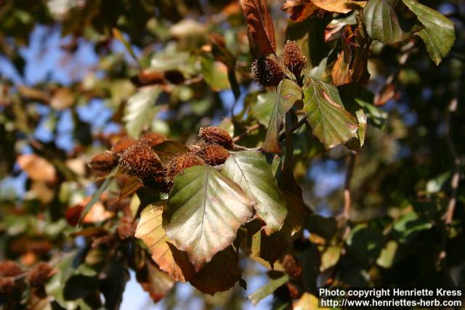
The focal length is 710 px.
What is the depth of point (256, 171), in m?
0.404
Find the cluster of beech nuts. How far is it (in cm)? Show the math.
Position in the image: (156, 167)
Edges: (91, 167), (232, 147)
Size in the image = sqrt((232 - 91)**2 + (167 - 147)**2) = 142 px
Actual size ~ 8.3 cm
Distance from the camera = focal length * actual size / size in the image = 710 * 8.3 / 142 = 41.5 cm
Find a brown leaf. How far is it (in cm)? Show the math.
Position in the image: (162, 244)
Edges: (143, 210), (184, 281)
Size in the image = sqrt((184 - 143)**2 + (281 - 210)**2) = 82 px
Actual size ~ 4.8 cm
Distance from the camera = focal length * actual size / size in the image = 710 * 4.8 / 82 = 41.6 cm
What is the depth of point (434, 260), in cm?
59.6
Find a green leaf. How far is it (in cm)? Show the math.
Position in the image: (205, 213)
Edges: (195, 270), (216, 169)
Size in the image = sqrt((216 - 195)**2 + (270 - 169)**2) = 103 px
Actual size ~ 5.5 cm
Distance from the camera = focal length * actual size / size in the image = 710 * 5.5 / 103 = 37.9 cm
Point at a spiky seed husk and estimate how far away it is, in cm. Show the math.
Position in the image: (139, 160)
Edges: (119, 160), (160, 162)
Size in the image = sqrt((160 - 119)**2 + (162 - 160)**2) = 41 px
Actual size ~ 2.4 cm
Distance from the camera = focal length * actual size / size in the image = 710 * 2.4 / 41 = 41.6 cm
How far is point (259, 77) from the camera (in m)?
0.422
